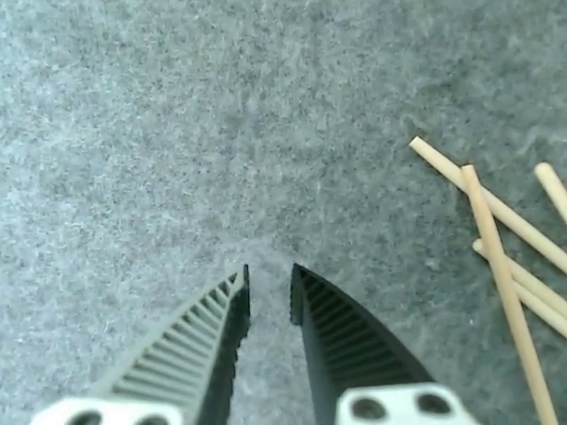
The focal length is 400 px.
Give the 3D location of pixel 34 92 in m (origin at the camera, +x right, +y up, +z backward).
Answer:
(-0.098, 0.048, -0.158)

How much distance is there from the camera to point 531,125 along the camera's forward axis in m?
0.151

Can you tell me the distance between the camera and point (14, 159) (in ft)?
0.527

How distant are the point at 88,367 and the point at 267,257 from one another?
0.286 ft

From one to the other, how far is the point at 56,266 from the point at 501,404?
0.186 metres

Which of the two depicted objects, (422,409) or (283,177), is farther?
(283,177)

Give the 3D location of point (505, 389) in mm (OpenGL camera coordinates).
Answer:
(88, -69, -157)

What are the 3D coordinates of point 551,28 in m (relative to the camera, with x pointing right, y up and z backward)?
(0.101, 0.069, -0.148)

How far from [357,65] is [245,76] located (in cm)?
4.3

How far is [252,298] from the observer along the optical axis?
0.522 feet

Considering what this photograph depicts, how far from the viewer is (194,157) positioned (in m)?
0.157

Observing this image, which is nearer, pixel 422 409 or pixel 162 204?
pixel 422 409

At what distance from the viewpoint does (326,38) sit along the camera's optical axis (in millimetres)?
152

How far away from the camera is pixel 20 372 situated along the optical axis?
0.166 meters

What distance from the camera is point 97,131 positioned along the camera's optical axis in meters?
0.158

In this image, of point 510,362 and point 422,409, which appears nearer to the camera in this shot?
point 422,409

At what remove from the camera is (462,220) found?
0.154 m

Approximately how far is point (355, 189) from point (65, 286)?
123 mm

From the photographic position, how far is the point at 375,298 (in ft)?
0.516

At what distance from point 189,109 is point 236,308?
8.4 centimetres

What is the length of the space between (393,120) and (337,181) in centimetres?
3.1
